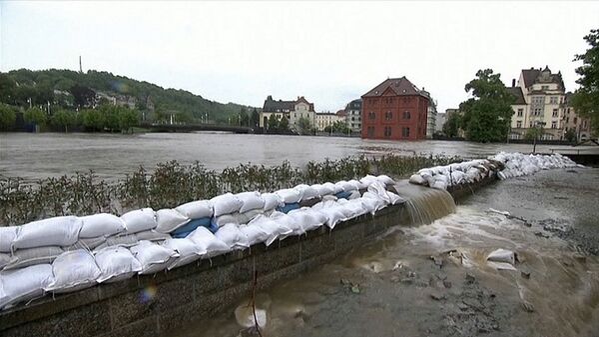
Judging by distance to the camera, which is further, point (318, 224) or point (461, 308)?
point (318, 224)

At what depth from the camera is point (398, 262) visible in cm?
495

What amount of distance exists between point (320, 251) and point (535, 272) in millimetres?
2874

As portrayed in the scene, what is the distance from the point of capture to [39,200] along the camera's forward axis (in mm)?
4480

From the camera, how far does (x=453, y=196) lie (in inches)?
337

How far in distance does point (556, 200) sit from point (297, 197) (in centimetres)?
813

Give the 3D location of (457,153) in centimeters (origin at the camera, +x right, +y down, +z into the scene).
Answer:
(1054, -100, 2377)

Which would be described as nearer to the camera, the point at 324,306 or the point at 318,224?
the point at 324,306

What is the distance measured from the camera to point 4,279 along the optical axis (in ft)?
7.52

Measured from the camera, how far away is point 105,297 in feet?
8.72

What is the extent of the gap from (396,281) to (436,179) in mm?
4352

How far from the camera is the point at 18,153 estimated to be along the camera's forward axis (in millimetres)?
16219

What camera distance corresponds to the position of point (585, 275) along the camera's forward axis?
4691 millimetres

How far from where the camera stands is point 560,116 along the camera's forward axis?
65.2 meters

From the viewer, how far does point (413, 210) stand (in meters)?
6.64

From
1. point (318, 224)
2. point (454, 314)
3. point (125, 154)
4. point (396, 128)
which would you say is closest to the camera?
point (454, 314)

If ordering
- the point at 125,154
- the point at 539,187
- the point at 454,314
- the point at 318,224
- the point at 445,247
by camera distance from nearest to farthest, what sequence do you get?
the point at 454,314, the point at 318,224, the point at 445,247, the point at 539,187, the point at 125,154

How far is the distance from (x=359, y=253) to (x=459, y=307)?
5.22ft

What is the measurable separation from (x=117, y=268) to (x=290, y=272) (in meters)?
2.00

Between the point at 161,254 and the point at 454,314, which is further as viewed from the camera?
the point at 454,314

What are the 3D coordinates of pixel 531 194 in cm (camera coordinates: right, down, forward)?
(653, 73, 1004)

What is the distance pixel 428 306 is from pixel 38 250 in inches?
141

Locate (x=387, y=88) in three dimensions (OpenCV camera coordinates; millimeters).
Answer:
(15967, -14433, 64500)
